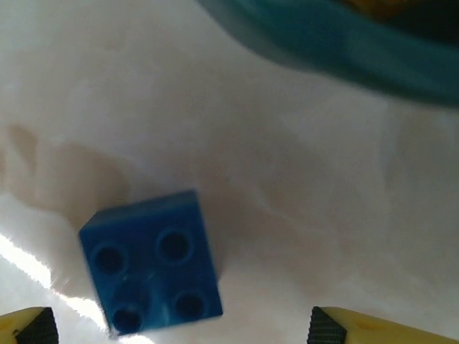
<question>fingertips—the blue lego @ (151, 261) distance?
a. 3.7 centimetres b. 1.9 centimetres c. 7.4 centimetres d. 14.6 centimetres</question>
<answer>b</answer>
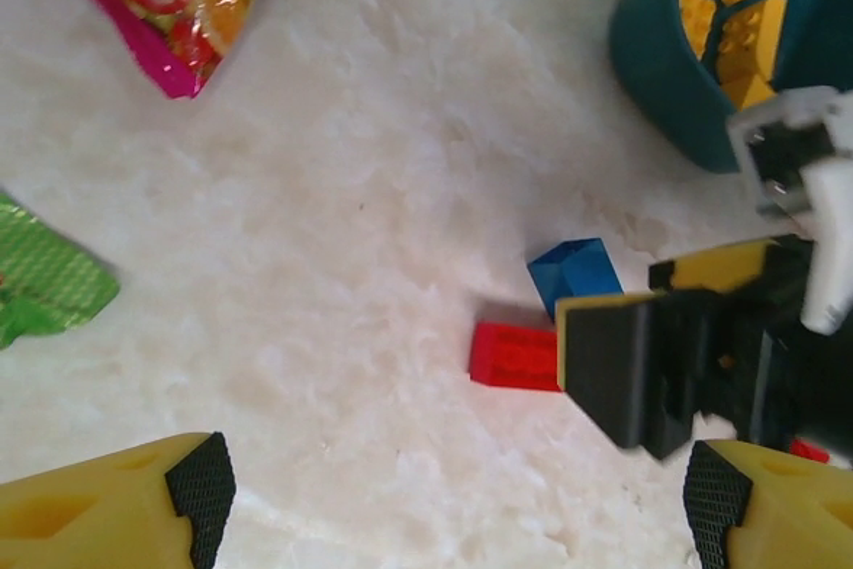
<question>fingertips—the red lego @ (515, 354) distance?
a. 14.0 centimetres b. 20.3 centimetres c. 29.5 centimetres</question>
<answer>b</answer>
